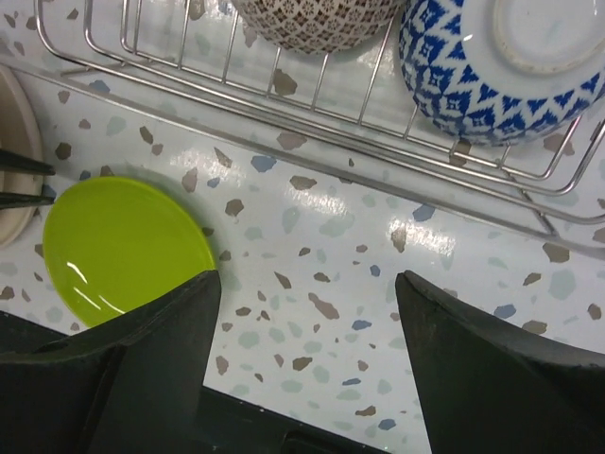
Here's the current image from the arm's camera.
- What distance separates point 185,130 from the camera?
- I'd say 27.3 centimetres.
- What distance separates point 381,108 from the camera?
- I'd say 24.8 centimetres.
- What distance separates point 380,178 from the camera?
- I'd say 26.3 centimetres.
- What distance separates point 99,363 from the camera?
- I'd say 6.6 centimetres.
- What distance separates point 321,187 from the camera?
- I'd say 27.1 centimetres.
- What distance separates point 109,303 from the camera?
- I'd say 32.9 centimetres.
